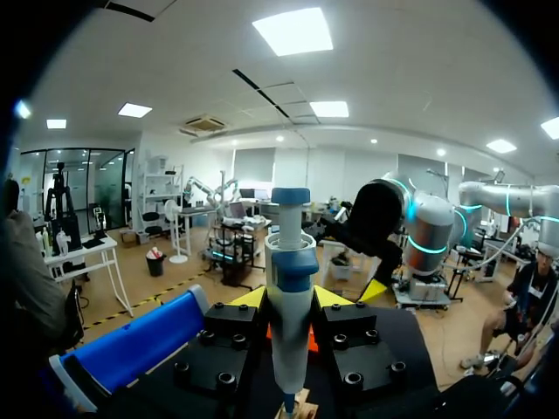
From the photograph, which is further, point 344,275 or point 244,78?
point 344,275

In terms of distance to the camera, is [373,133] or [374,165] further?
[374,165]

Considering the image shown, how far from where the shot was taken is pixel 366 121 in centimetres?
300.0

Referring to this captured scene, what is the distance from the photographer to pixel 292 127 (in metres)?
3.658

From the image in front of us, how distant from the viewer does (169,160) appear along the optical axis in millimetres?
4023

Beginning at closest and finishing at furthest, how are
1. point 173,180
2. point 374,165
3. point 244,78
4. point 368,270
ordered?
point 244,78, point 368,270, point 173,180, point 374,165

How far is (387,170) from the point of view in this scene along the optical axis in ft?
14.918

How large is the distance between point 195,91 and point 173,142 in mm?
2689

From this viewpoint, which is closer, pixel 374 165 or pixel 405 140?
pixel 405 140

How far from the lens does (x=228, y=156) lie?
6.195 metres

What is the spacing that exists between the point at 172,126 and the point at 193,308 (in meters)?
4.585

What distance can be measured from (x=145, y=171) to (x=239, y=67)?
312.1cm

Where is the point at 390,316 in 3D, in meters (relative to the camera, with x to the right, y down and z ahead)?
(0.391, 0.376, 0.558)

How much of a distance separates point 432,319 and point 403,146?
153.12 inches

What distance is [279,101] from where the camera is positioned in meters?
2.575

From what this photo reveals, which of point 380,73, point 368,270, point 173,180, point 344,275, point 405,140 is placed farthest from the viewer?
point 173,180

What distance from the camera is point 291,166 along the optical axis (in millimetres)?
5564

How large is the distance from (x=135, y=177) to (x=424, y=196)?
4.984m

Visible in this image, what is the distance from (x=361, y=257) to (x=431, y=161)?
12.348 ft

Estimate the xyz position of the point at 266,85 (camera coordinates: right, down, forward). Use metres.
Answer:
(-0.293, -1.809, 2.031)

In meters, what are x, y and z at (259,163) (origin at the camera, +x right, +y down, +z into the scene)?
(-0.935, -1.792, 5.854)

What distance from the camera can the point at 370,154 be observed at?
4.654m

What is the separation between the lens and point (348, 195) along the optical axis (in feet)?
16.395
